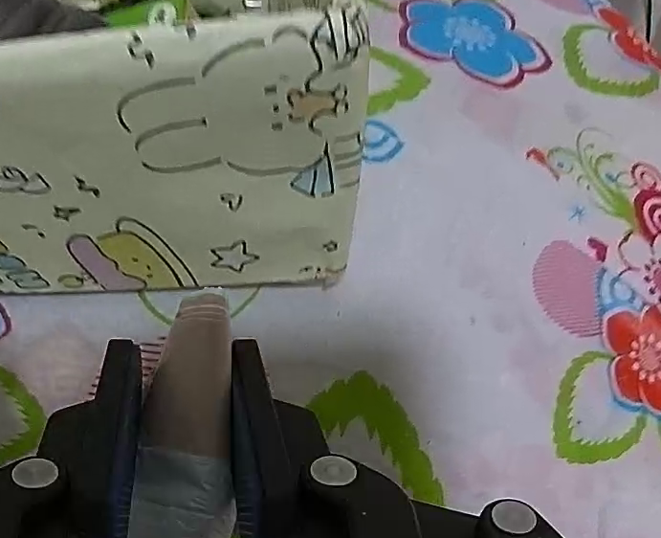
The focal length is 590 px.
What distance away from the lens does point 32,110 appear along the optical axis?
113 millimetres

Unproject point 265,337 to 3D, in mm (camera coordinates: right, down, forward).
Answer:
(-20, 21, 181)

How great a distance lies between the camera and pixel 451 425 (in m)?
0.169

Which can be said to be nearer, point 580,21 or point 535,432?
point 535,432

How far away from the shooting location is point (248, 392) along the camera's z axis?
103 millimetres

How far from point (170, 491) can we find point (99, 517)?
1.00 inches

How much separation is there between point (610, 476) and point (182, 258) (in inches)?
5.85

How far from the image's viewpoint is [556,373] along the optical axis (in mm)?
180

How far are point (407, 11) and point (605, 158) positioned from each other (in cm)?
13.2

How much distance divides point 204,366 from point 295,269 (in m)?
0.075

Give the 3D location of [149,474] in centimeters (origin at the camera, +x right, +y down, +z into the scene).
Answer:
(-3.0, 3.7, 9.7)

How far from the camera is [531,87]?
26.3cm

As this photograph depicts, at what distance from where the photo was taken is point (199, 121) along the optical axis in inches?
4.91

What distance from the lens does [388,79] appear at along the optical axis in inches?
10.14

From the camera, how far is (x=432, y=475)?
0.525 ft

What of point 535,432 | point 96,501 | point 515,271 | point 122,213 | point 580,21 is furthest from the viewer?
point 580,21

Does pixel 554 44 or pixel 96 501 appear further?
pixel 554 44

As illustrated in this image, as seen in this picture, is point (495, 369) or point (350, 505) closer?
point (350, 505)

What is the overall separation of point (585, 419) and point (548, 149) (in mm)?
117

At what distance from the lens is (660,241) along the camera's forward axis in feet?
0.699

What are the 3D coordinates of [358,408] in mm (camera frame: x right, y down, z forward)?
(9, 40, 170)

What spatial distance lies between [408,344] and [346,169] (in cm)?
6.3

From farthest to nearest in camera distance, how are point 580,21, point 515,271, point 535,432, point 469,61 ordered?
point 580,21
point 469,61
point 515,271
point 535,432
